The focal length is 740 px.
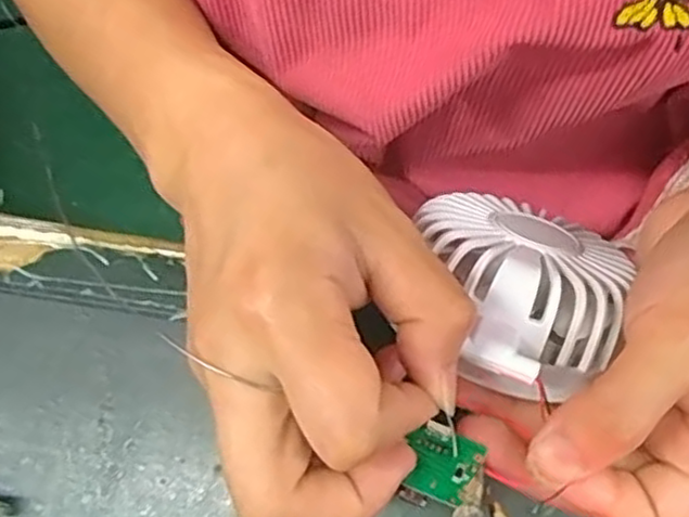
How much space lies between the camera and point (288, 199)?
0.196 meters

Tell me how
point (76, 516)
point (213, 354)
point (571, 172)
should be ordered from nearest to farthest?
point (213, 354), point (76, 516), point (571, 172)

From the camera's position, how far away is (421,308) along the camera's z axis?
19.8 cm

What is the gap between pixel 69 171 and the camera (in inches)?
41.67

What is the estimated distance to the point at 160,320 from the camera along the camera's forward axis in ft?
1.037

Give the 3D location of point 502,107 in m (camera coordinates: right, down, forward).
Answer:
(0.062, -0.058, 0.287)

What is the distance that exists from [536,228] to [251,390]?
0.414 ft

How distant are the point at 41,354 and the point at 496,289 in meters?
0.195

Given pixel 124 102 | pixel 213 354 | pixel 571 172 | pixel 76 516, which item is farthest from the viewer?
pixel 571 172

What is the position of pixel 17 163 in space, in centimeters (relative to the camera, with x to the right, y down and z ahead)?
(-42.5, -12.3, 100.5)

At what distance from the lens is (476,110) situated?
11.58 inches

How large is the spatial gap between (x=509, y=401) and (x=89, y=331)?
0.588 feet

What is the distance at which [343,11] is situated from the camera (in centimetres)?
25.7

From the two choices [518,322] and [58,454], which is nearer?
[518,322]

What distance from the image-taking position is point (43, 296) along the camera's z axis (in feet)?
1.048

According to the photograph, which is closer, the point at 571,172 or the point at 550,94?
the point at 550,94

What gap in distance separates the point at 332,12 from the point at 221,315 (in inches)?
4.89

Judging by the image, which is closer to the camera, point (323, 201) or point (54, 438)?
point (323, 201)

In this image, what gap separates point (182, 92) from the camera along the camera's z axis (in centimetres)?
23.6

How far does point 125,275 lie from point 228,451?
0.158 m

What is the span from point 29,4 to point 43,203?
0.789 metres

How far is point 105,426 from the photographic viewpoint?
0.304 m

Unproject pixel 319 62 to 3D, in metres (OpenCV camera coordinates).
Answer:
(-0.008, -0.072, 0.277)
